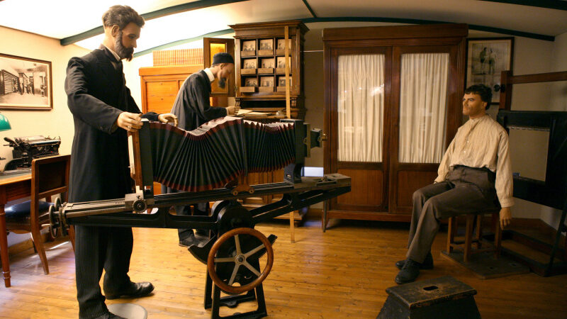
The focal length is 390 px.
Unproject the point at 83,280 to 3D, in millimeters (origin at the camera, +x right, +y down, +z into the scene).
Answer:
(-1218, 735, 2369)

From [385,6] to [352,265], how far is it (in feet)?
9.04

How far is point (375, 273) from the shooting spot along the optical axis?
3277mm

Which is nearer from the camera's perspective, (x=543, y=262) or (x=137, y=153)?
(x=137, y=153)

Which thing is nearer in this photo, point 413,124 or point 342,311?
point 342,311

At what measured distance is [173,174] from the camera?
2.06m

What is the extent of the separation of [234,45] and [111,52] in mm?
2329

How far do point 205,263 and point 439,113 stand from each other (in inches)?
122

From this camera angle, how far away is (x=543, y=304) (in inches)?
109

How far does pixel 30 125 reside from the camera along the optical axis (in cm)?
434

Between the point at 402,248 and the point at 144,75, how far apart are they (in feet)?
12.6

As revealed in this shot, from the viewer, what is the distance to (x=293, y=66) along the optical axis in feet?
14.4

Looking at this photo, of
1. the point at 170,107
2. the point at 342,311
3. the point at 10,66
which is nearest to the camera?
the point at 342,311

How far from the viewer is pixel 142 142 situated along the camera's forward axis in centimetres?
191

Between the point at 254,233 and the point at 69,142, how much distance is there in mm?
3819

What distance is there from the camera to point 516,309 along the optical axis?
2.70 metres

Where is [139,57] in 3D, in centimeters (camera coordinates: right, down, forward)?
(-212, -149, 571)

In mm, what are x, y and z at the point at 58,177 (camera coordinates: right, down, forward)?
(-2107, 169, 3646)

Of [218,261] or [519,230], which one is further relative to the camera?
[519,230]

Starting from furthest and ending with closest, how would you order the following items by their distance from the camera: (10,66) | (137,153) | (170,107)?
(170,107), (10,66), (137,153)

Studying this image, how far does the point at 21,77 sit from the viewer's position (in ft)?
13.7

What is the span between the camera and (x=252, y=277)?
7.60 ft

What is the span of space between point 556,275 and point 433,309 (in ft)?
6.17
